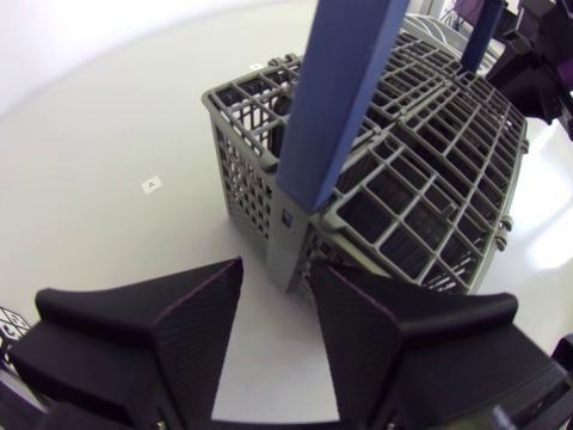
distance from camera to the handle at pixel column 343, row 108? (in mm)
That's 70 mm.
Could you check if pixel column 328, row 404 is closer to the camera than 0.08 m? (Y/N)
N
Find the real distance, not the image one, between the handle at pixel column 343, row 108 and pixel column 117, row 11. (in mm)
About 543 mm, straight-line.
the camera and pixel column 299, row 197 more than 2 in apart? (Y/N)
Y
